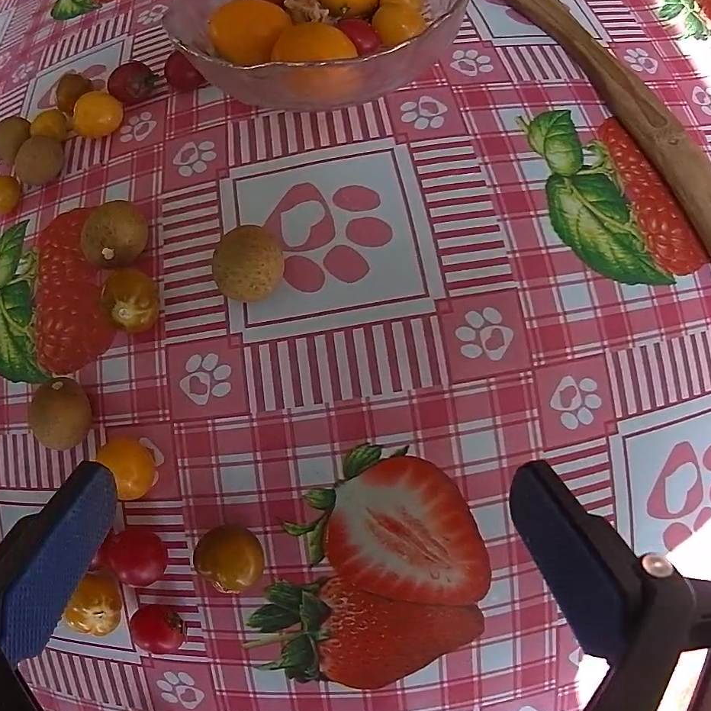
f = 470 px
Seen from the camera, does reaching the round brown rough-skinned fruit @ (117, 230) from its right put the hand between the round tan fruit @ (248, 257) and the round brown rough-skinned fruit @ (117, 230)? Yes.
Which direction should a lid resting on the round brown rough-skinned fruit @ (117, 230) be shifted in the image to cover the round tan fruit @ (248, 257) instead, left or right? Right.
